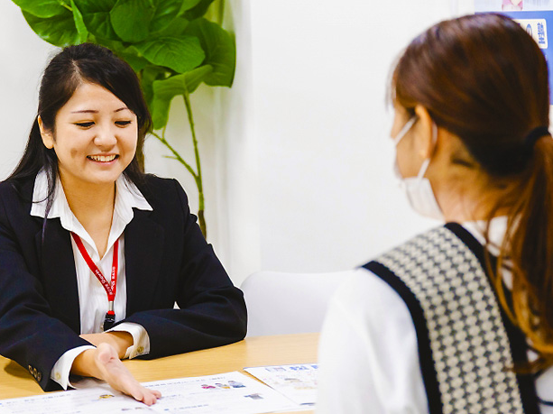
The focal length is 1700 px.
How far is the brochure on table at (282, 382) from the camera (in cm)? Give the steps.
Opposite edges: (243, 369), (317, 369)
Physical size ≈ 11.3 cm
Size in the image = 317 - 243 = 74 px
Depth = focal length × physical size / size in the image = 1700 × 11.3 / 74 = 259.6 cm
